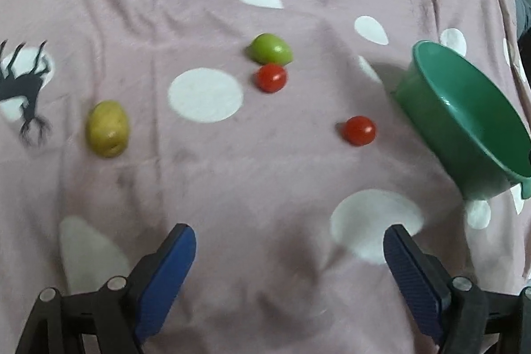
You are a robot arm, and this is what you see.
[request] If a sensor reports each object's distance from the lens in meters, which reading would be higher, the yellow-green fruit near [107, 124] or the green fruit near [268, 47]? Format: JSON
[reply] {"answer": "the green fruit"}
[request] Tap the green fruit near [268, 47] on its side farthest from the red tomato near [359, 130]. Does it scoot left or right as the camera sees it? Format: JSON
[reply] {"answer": "right"}
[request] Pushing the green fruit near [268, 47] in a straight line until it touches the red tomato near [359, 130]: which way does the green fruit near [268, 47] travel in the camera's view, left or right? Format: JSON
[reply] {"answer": "right"}
